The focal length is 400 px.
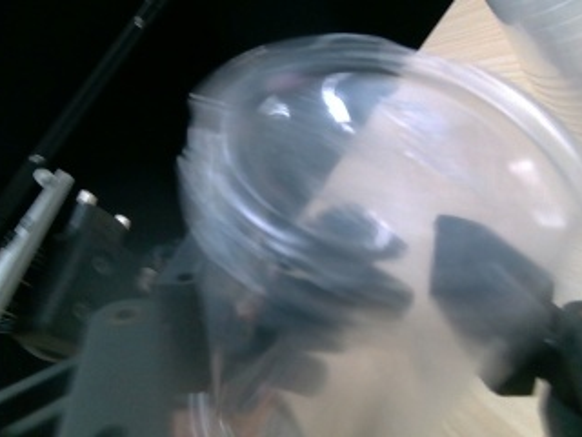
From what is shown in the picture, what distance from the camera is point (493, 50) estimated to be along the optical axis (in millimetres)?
396

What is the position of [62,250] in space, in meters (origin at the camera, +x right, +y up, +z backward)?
(-0.093, -0.013, -0.163)

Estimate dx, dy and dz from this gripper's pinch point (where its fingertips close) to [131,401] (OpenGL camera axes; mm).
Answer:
(-32, -17, 61)

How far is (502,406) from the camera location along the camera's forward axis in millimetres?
201

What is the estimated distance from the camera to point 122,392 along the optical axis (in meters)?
0.05

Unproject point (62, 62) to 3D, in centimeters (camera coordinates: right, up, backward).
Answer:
(-58.1, 39.7, -101.5)

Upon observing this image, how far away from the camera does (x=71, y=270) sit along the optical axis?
157mm

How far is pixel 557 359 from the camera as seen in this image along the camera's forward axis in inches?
2.79

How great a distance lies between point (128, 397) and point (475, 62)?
0.46 m

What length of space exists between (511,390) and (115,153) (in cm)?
113.1

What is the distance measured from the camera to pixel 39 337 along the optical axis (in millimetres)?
134

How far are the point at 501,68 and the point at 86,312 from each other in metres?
0.39

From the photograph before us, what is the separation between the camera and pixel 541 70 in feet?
0.39

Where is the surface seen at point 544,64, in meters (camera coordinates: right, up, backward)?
(0.076, 0.046, -0.115)

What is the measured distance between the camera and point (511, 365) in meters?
0.08

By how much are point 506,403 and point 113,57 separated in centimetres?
111.1

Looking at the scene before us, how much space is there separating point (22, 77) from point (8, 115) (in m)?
0.10

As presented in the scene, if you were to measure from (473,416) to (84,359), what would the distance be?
217 mm

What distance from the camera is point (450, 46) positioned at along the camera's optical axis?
1.559ft
